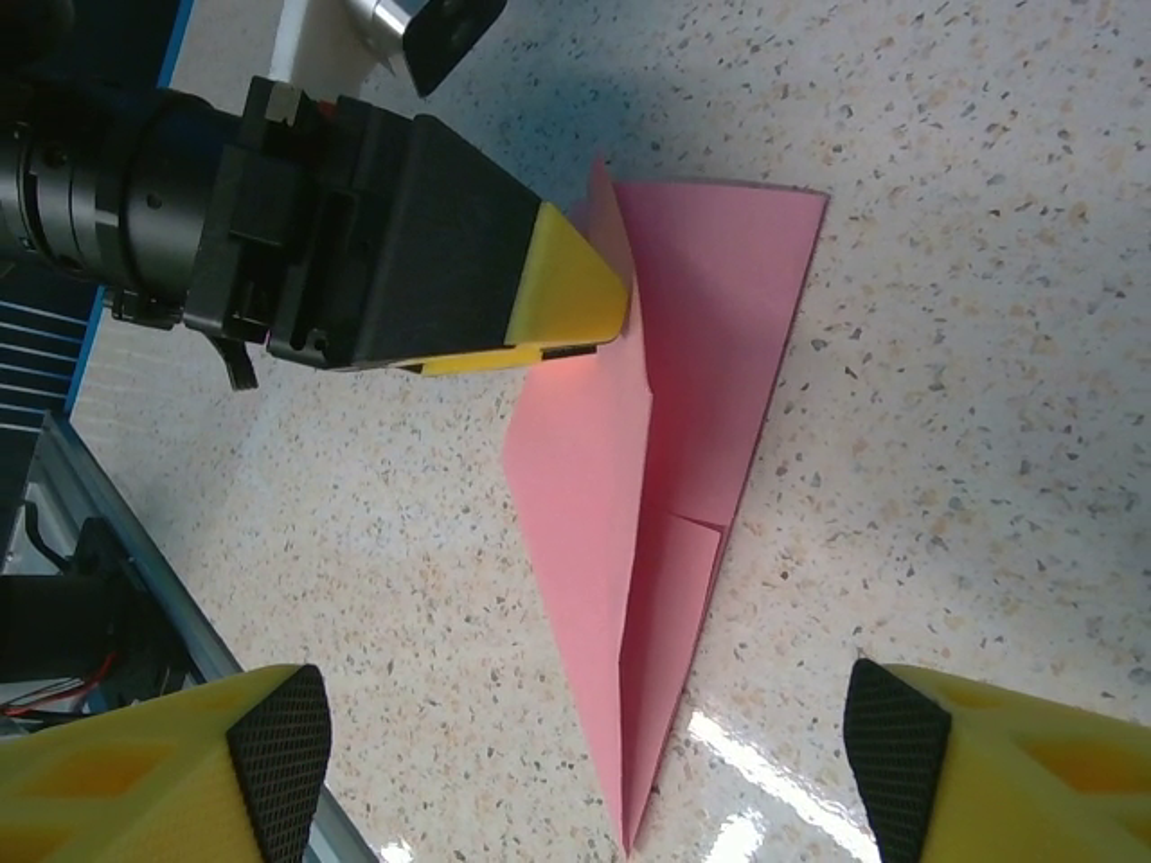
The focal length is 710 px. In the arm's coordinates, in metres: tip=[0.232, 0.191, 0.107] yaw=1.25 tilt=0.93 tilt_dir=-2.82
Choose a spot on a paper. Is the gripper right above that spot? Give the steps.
Paper: at (630, 448)
Where the gripper would land: (848, 657)
Error right in the image ≈ -0.060 m
Error up in the image ≈ 0.060 m
Image right, in the arm's axes = (cos(yaw), sin(yaw)) = (cos(1.25), sin(1.25)) = (0.315, 0.949)
Image up, in the arm's axes = (-sin(yaw), cos(yaw)) = (-0.949, 0.315)
Move = error right * image right + error up * image up = -0.060 * (0.315, 0.949) + 0.060 * (-0.949, 0.315) = (-0.076, -0.038) m
Goal = tip + move = (0.232, 0.191) + (-0.076, -0.038) = (0.156, 0.153) m
Length of the move = sqrt((-0.076)^2 + (-0.038)^2) = 0.085 m
Lined up (within 0.02 m)? 0.085 >= 0.02, so no
